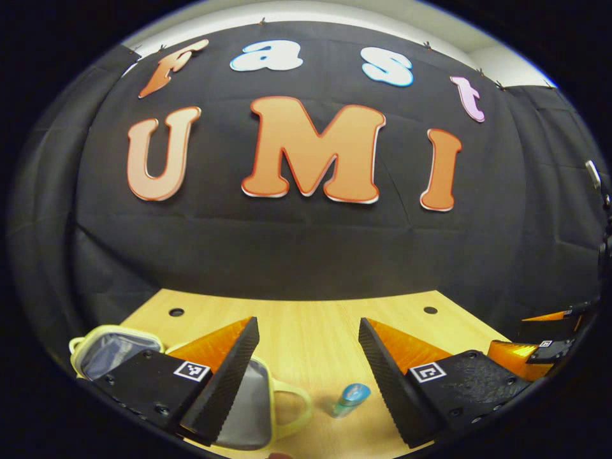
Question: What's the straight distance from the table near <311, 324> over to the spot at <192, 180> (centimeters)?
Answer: 60.2

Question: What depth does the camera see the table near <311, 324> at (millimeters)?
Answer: 560

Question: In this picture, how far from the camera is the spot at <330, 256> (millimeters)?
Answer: 625

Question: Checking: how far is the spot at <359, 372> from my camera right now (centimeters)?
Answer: 35.1

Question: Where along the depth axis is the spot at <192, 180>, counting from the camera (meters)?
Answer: 0.510

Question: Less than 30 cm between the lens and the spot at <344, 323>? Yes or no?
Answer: no

